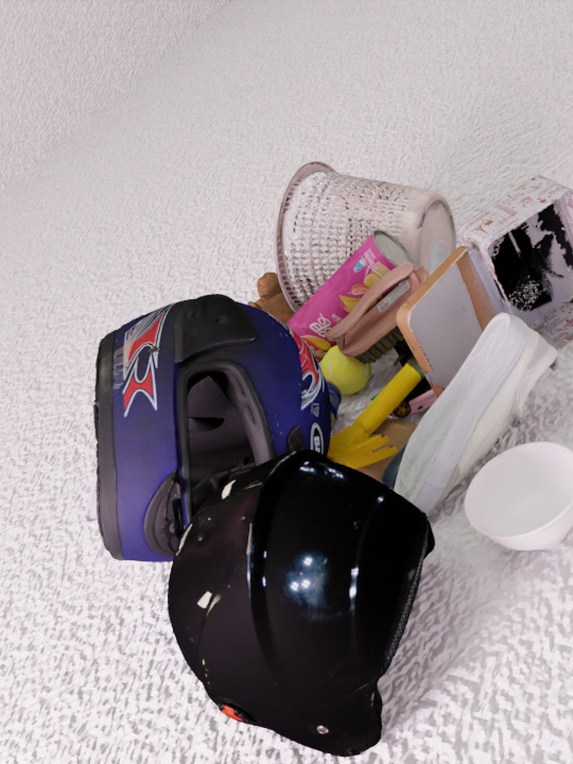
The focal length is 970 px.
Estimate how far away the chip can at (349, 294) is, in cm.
125.2
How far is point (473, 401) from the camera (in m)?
0.992
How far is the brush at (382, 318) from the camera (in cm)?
119.3
